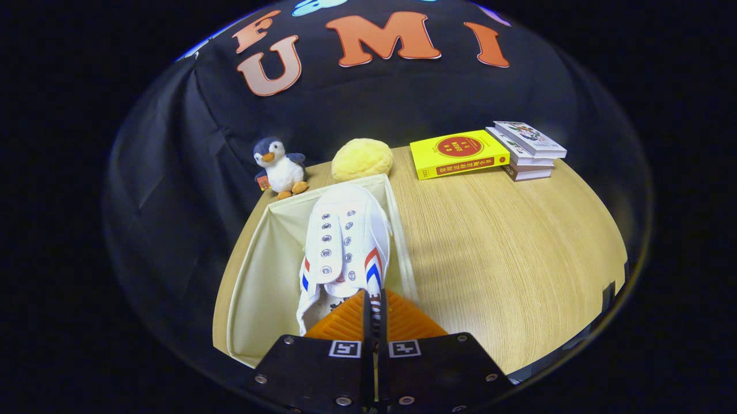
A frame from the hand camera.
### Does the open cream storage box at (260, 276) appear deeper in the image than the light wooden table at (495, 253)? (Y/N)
N.

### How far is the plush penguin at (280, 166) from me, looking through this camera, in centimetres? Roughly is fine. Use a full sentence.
In camera coordinates, the plush penguin at (280, 166) has a depth of 52 centimetres.

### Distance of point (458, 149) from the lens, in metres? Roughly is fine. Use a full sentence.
The estimated depth of point (458, 149) from the camera is 0.46 metres.

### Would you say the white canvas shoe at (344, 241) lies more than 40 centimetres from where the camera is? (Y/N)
N.

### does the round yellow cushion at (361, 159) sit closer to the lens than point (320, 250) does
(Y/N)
N.

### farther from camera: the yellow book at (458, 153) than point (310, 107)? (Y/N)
N.

